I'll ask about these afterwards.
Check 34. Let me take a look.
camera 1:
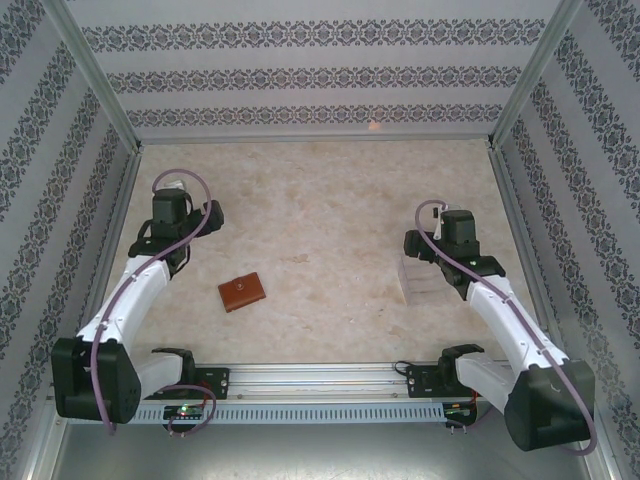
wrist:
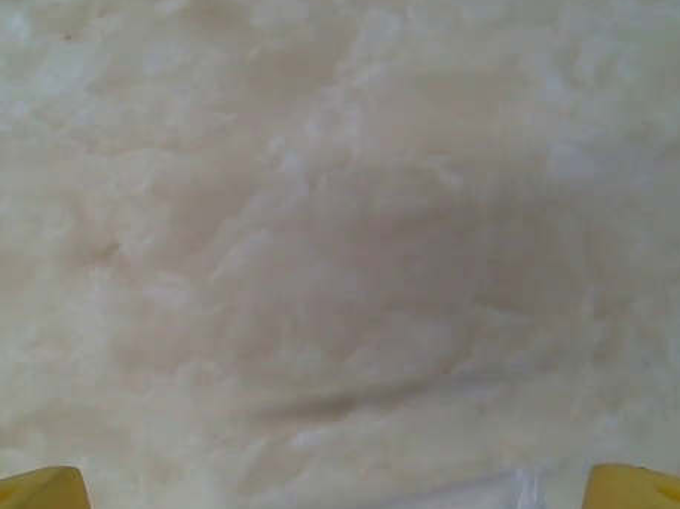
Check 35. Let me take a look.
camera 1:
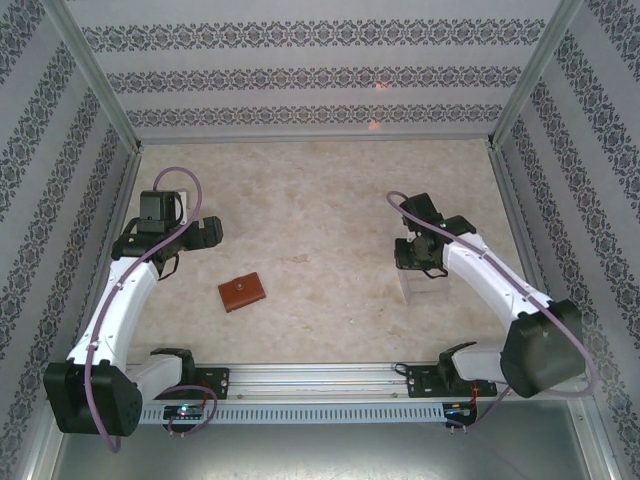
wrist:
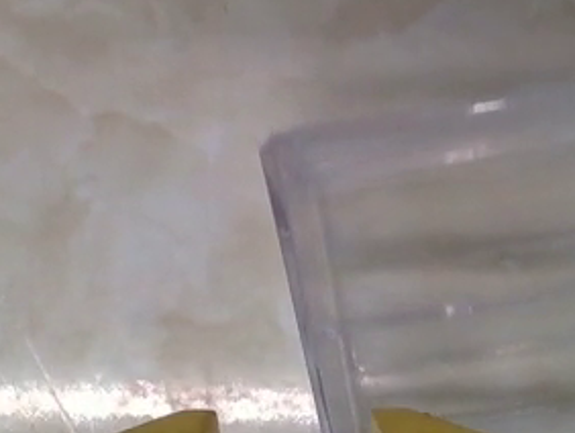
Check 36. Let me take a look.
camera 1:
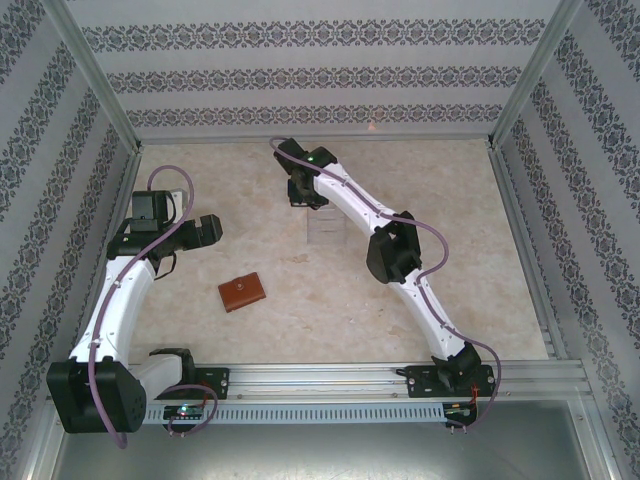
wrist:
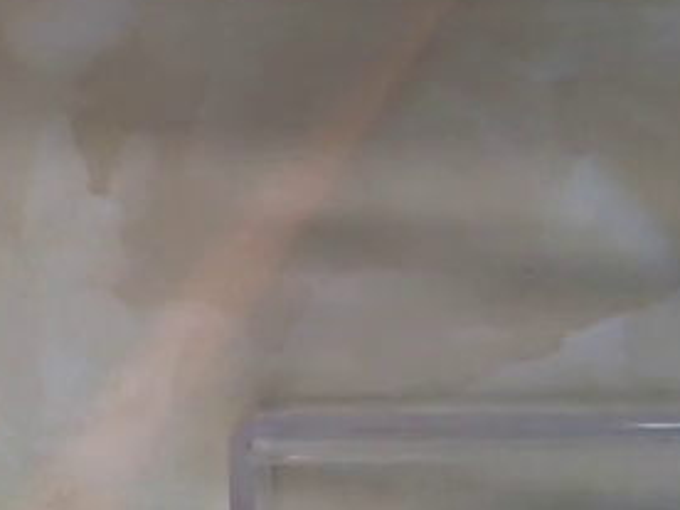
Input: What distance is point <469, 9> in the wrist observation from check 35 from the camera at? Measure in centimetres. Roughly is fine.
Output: 17 centimetres
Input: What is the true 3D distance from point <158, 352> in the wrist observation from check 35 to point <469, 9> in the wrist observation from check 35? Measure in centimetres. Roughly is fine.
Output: 11 centimetres
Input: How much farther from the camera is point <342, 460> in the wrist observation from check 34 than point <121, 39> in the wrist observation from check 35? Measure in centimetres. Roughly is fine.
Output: 3 centimetres
